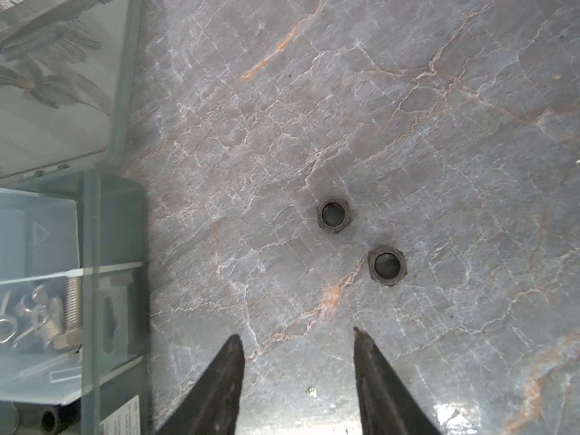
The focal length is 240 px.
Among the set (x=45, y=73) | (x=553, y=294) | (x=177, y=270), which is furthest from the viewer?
(x=45, y=73)

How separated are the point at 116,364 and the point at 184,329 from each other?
43mm

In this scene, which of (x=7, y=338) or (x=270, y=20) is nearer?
(x=270, y=20)

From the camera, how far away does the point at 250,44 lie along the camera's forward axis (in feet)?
0.630

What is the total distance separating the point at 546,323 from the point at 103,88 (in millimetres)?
369

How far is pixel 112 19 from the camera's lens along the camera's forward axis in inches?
9.36

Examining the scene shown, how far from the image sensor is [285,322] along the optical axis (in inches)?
6.65

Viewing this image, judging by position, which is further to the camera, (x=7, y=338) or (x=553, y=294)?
(x=7, y=338)

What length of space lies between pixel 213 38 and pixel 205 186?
4.60 inches

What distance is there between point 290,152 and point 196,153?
0.079 m

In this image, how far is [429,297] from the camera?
14.5 centimetres

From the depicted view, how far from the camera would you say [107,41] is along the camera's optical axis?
0.237 metres

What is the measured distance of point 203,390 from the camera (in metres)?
0.068

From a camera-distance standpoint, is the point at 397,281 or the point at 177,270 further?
the point at 177,270

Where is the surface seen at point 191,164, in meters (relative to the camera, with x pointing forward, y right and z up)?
(0.200, -0.079, 0.040)

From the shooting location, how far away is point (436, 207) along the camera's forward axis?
0.147 m

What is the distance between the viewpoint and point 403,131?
0.155 metres

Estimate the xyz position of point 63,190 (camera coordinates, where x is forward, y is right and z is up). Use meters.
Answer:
(0.203, -0.182, 0.021)

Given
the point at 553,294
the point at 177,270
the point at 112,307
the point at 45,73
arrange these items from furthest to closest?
the point at 45,73
the point at 177,270
the point at 112,307
the point at 553,294

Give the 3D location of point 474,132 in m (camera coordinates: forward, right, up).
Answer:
(0.143, 0.111, 0.048)

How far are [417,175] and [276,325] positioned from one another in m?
0.130

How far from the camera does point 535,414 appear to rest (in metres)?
0.127

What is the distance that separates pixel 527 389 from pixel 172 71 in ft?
1.038
